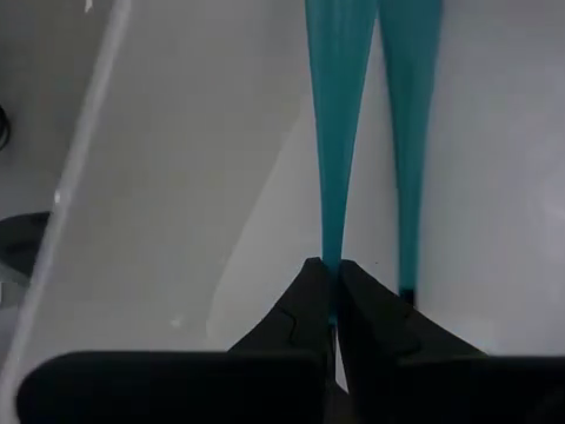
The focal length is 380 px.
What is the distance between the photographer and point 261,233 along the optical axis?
158 millimetres

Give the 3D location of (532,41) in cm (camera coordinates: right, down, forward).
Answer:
(7.5, -5.1, 11.0)

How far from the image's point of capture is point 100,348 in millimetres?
122

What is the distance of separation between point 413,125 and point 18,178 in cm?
185.7

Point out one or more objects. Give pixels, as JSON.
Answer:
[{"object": "blue handle", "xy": [338, 153]}]

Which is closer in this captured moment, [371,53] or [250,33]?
[250,33]

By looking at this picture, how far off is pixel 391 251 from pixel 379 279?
0.011 m

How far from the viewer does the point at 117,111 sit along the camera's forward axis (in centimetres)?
8.4

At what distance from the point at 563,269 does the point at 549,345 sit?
2.5 centimetres

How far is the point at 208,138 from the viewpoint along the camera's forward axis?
114mm

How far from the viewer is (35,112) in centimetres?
151.5

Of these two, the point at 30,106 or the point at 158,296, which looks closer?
the point at 158,296

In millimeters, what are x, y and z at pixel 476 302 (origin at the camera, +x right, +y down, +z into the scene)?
(65, 30, 123)

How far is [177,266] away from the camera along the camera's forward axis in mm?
138

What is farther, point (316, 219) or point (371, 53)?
point (316, 219)

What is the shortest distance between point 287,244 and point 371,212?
0.121ft

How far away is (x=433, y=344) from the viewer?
5.9 cm

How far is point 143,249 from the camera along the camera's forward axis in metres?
0.116
